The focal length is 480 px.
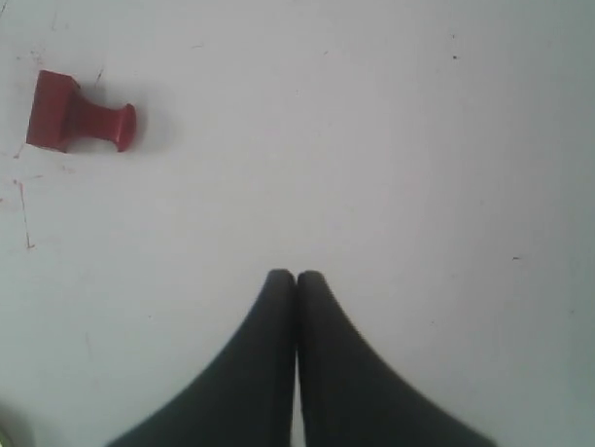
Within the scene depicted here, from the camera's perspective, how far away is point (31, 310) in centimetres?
28.1

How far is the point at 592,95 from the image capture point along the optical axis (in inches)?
12.46

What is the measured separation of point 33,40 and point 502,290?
0.33 m

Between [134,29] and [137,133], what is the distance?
2.56 inches

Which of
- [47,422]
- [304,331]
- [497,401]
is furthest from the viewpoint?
[497,401]

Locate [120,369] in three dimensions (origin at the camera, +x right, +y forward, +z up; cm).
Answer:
(-10.3, 28.4, -8.4)

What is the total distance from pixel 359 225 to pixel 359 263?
2.3 centimetres

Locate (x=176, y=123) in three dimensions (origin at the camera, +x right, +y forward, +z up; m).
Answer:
(-0.074, 0.293, 0.062)

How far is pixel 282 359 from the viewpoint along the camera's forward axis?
82mm

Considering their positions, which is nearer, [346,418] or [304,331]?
[346,418]

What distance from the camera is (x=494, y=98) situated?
1.019 ft

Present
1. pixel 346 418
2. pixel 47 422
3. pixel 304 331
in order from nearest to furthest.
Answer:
pixel 346 418
pixel 304 331
pixel 47 422

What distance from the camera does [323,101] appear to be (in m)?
0.30

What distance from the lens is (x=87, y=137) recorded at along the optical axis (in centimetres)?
28.8

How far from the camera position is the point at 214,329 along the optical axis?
11.39 inches

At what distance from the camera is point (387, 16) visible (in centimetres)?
30.7

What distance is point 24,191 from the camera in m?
0.28

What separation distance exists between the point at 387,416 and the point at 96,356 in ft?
0.85

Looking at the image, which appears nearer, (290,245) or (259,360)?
(259,360)

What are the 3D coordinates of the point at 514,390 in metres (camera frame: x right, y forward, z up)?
(0.133, 0.303, -0.102)

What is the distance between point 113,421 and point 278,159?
0.18m

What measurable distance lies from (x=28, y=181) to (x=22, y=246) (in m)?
0.04

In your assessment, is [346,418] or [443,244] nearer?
[346,418]
